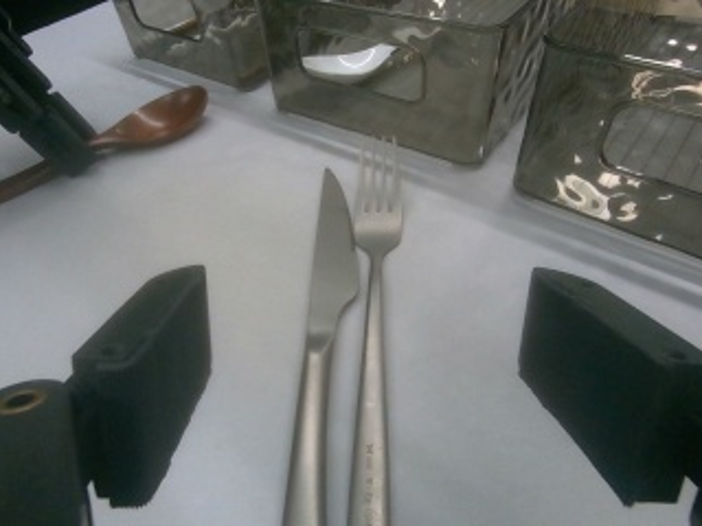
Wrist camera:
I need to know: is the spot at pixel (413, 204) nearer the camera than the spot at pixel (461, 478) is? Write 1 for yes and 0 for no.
0
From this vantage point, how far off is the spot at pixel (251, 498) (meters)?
0.156 m.
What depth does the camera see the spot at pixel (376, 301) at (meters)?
0.206 m.
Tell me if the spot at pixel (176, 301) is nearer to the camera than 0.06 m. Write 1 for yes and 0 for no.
0
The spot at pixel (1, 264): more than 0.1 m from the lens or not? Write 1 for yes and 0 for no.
1
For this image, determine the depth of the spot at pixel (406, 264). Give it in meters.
0.223 m.
